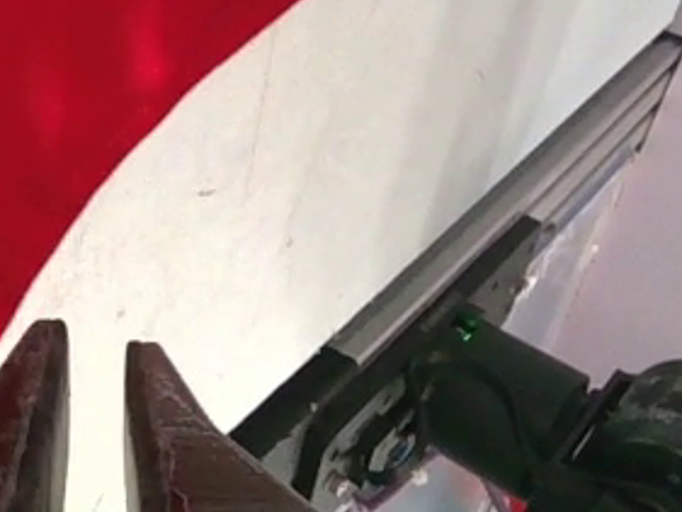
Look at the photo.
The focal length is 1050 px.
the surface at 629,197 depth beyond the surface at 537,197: 20.6 centimeters
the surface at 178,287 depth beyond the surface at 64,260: 5.2 centimeters
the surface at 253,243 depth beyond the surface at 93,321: 5.7 centimeters
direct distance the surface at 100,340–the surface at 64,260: 3.5 centimeters
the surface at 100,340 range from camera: 24.1 centimeters
